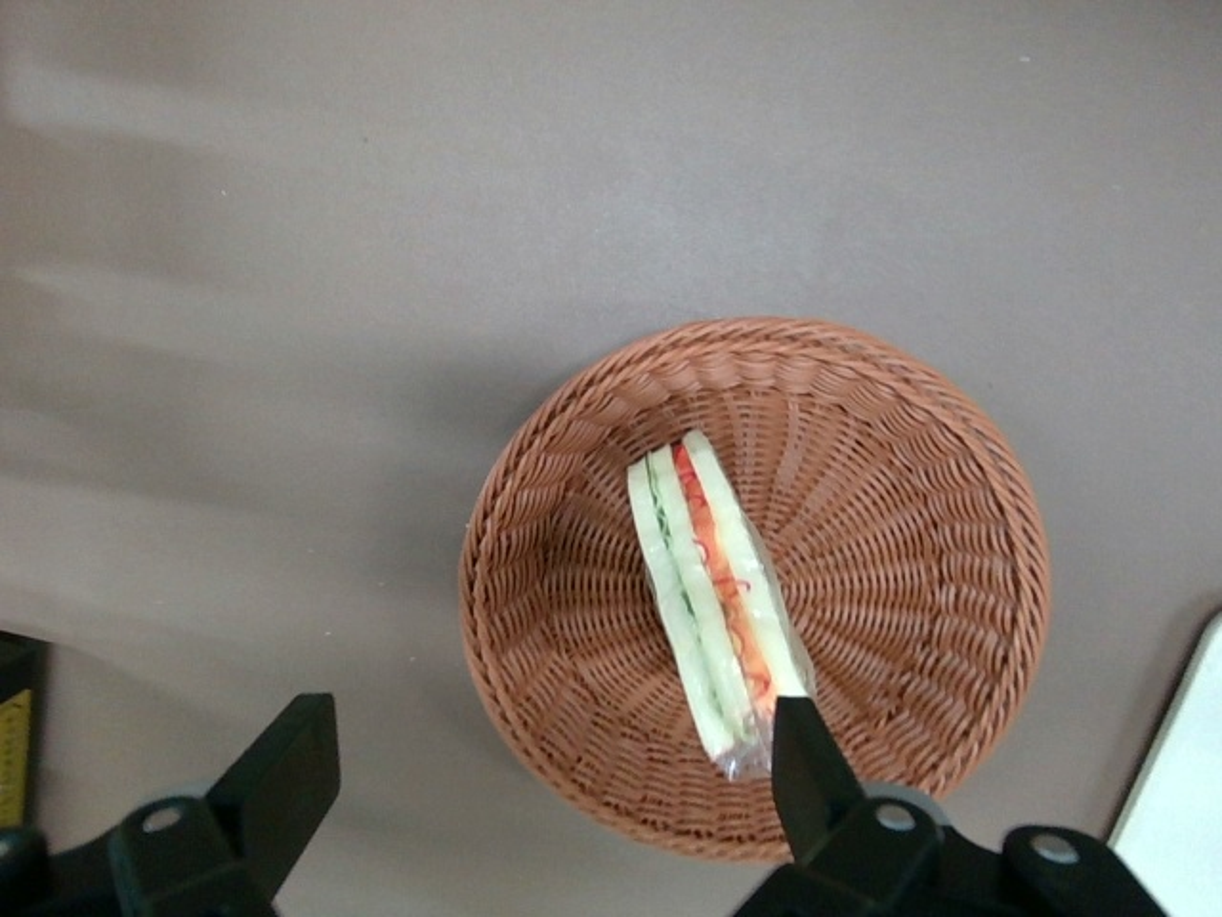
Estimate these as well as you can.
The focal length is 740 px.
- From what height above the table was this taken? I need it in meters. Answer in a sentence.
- The camera is at 0.405 m.
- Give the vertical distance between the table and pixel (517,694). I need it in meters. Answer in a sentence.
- Its height is 0.044 m.
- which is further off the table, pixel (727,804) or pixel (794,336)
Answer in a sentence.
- It's pixel (794,336).
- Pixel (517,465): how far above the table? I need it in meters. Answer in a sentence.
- It's 0.055 m up.
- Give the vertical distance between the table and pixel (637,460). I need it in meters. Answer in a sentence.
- Its height is 0.017 m.
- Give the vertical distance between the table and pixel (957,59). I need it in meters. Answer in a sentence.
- Its height is 0.000 m.
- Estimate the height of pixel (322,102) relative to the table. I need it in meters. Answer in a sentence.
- It's 0.000 m up.
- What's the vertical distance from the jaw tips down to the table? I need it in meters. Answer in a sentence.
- I'd estimate 0.258 m.
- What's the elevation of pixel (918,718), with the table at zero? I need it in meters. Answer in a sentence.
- It's 0.032 m up.
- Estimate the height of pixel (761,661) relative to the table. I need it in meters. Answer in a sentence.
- It's 0.114 m up.
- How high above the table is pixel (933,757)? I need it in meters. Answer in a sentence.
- It's 0.049 m up.
